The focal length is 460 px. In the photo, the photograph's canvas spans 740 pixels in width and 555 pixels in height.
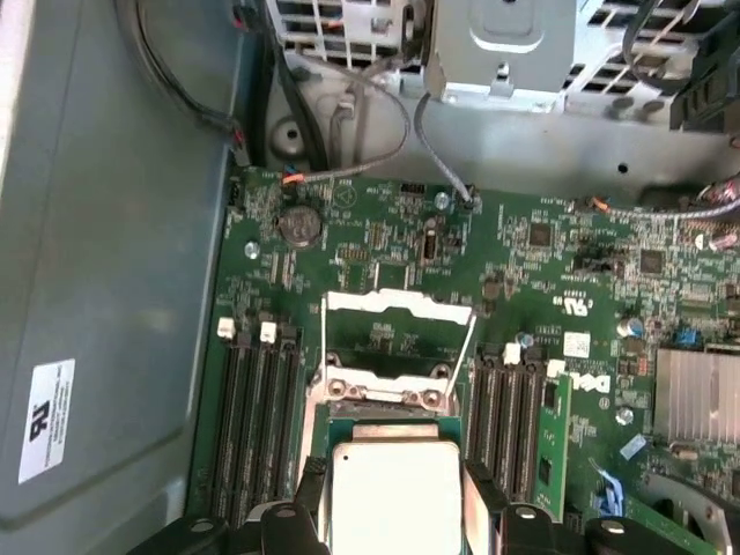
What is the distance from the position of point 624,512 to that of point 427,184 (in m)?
0.181

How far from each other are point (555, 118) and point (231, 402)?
9.13 inches

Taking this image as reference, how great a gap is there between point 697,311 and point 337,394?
0.187 m

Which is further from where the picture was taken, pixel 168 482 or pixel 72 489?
pixel 168 482

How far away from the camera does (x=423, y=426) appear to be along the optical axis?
0.493 ft

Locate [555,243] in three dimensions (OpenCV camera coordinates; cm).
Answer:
(9.5, -2.0, 23.4)

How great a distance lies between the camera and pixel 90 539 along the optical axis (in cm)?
14.9

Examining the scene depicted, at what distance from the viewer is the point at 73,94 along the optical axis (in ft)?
0.386

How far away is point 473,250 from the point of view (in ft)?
0.768

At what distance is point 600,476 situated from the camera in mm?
224

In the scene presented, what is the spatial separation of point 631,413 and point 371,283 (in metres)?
0.144

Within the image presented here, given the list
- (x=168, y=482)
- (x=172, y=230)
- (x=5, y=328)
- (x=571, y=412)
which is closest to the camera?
(x=5, y=328)

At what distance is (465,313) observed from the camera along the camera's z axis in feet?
0.609

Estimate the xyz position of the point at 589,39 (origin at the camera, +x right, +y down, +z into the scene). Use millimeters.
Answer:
(99, -110, 205)

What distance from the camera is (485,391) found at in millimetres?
224

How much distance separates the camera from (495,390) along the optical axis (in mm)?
223

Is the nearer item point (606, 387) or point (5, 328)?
point (5, 328)

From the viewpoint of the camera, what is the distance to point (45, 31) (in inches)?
4.14

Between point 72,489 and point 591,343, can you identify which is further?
point 591,343

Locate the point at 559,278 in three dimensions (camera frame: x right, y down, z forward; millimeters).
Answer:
(96, -2, 232)

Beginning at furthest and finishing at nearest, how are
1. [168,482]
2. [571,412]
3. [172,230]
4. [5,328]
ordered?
[571,412], [168,482], [172,230], [5,328]

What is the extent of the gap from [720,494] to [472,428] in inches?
4.96

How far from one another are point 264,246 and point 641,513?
0.212m
